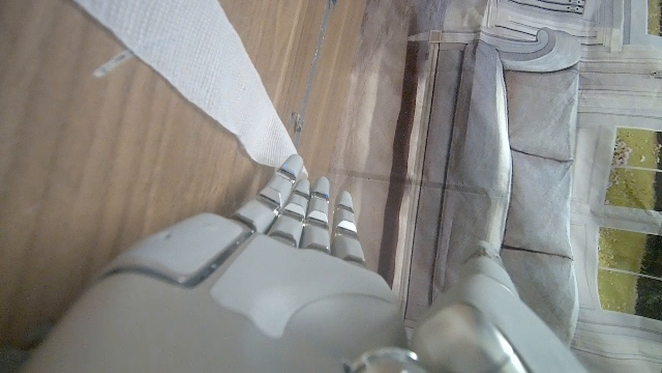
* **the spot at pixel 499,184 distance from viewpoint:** 46.7cm
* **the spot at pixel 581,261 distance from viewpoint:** 47.1cm
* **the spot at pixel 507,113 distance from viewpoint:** 49.3cm
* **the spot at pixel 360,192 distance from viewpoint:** 53.3cm
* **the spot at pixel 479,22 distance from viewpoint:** 50.1cm
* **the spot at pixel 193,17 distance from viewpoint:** 10.7cm
